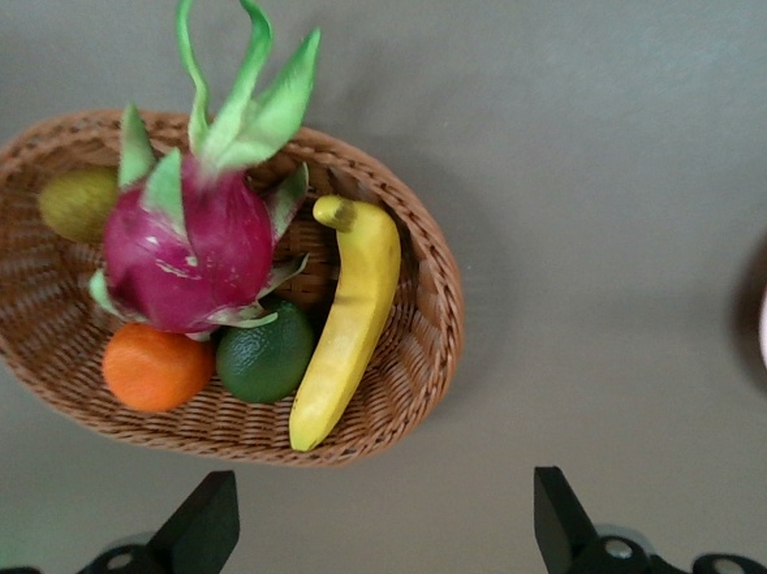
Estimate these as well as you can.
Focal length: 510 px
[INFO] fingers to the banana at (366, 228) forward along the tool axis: 0.16 m
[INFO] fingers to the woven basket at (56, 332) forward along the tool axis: 0.22 m
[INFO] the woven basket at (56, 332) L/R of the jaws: left
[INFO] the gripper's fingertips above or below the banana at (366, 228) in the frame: below
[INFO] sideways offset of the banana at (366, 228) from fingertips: left: 0.02 m
